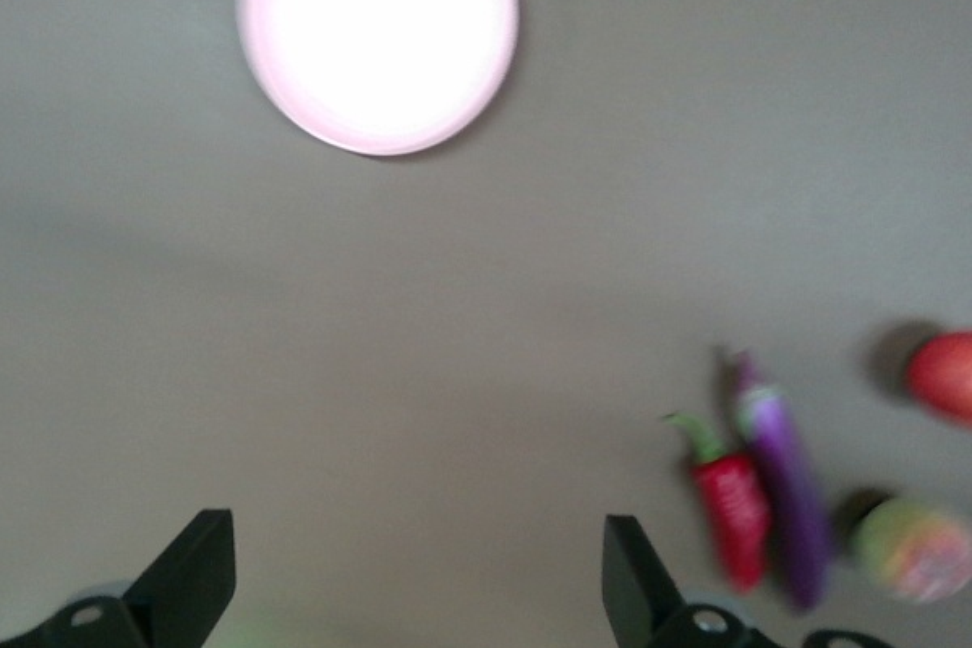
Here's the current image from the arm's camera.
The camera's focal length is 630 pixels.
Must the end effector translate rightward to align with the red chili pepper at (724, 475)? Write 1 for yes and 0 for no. 1
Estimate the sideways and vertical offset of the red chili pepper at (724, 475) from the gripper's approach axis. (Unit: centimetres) right: 22.7cm, then down: 10.0cm
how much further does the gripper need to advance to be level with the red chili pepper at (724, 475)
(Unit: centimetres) 33.9cm
